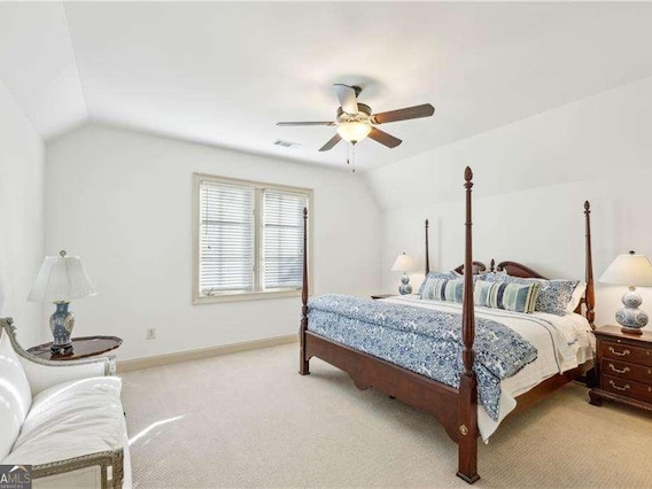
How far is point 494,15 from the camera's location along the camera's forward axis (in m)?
1.93

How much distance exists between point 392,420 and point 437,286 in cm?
200

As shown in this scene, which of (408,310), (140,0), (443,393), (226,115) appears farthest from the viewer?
(226,115)

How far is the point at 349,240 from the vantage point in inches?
228

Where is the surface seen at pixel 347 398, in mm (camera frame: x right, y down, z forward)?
(196, 1436, 3150)

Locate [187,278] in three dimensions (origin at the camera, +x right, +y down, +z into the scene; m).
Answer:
(-1.73, 0.43, 4.25)

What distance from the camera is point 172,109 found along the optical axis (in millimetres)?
3260

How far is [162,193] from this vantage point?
4116mm

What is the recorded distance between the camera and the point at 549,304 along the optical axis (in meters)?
3.34

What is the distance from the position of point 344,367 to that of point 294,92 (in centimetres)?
250

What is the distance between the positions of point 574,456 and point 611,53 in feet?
8.87

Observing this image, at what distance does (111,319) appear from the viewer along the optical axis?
376 centimetres

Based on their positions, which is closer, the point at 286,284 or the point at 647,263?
the point at 647,263

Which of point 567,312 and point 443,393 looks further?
point 567,312

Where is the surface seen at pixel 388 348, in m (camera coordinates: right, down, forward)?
(0.50, 0.83, 2.72)

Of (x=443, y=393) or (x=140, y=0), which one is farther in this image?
(x=443, y=393)

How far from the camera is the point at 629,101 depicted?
2801 mm

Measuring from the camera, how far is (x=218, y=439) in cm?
249

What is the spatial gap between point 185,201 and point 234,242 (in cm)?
84

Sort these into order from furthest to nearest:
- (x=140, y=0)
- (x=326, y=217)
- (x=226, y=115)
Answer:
(x=326, y=217) → (x=226, y=115) → (x=140, y=0)

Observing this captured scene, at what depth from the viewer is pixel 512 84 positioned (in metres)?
2.71

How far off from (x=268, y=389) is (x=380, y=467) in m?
1.52

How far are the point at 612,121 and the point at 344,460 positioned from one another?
358cm
